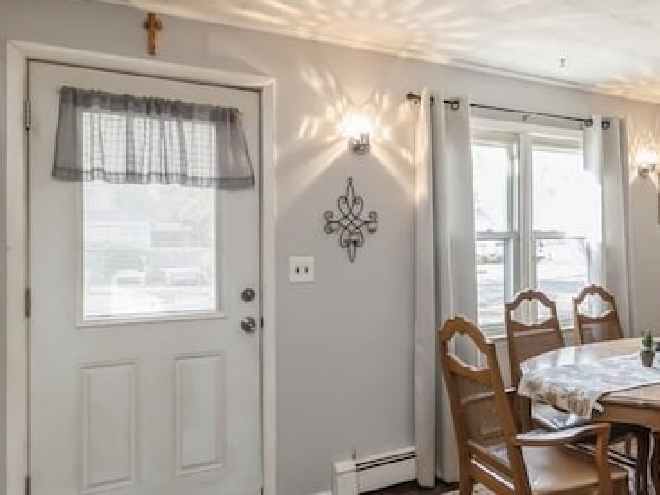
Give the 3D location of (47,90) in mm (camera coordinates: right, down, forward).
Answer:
(-1142, -645, 2560)

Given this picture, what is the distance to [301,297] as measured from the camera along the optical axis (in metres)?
2.93

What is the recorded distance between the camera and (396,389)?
314cm

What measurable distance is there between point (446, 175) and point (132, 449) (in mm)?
2039

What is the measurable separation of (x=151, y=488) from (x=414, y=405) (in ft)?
4.41

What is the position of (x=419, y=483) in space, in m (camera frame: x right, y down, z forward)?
(0.49, 1.27, 3.06)

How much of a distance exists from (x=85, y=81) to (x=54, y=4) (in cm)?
31

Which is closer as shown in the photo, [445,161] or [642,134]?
[445,161]

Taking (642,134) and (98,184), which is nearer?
(98,184)

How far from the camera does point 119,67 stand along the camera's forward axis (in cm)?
264

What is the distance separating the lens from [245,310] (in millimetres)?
2851

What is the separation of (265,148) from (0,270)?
119cm

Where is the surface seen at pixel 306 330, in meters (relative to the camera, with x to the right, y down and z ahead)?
(-0.10, 0.42, 2.94)

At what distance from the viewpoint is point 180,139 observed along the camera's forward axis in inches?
107

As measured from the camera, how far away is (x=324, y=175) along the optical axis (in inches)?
117

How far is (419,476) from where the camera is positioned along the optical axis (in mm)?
3062

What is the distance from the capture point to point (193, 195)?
109 inches

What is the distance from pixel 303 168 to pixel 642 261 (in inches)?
107

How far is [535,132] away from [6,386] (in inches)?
123

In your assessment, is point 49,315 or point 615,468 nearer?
point 615,468

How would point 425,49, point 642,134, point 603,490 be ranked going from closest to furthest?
1. point 603,490
2. point 425,49
3. point 642,134

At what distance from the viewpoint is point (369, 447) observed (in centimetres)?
307

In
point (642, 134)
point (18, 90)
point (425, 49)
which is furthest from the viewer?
point (642, 134)
